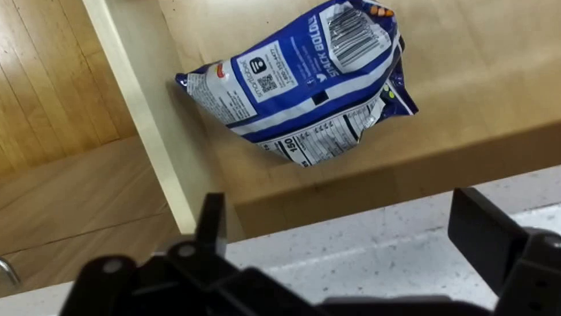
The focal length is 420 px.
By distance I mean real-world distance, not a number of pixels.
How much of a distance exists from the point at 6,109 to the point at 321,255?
3.867 feet

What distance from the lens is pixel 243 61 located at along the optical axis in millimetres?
265

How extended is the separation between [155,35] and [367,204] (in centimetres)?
21.1

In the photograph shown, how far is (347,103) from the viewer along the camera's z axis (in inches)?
10.57

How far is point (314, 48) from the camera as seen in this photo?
252 mm

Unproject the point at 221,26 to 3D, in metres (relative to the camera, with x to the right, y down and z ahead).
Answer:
(-0.044, -0.099, 0.316)

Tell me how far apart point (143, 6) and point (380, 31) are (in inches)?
6.18

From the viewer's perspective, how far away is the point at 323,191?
35.2cm

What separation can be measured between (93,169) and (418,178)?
62.7 centimetres

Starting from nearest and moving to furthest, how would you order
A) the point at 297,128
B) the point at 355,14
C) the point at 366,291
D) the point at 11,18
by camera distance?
the point at 366,291
the point at 355,14
the point at 297,128
the point at 11,18

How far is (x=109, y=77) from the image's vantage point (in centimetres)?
103.9

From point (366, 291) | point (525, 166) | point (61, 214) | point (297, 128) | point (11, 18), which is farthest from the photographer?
point (11, 18)

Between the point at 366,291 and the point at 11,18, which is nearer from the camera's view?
the point at 366,291

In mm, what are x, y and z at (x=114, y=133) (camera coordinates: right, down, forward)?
(-434, -64, 1080)

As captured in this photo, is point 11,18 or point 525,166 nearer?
point 525,166

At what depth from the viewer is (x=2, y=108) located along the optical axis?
1093 mm

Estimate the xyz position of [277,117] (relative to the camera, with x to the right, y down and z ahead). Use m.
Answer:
(-0.002, -0.027, 0.277)

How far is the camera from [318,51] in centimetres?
25.2

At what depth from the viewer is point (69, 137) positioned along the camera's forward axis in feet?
3.595

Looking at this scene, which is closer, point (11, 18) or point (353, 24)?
point (353, 24)

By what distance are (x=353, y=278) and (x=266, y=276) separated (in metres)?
0.117

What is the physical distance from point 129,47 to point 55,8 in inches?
36.47

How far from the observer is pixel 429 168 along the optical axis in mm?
340
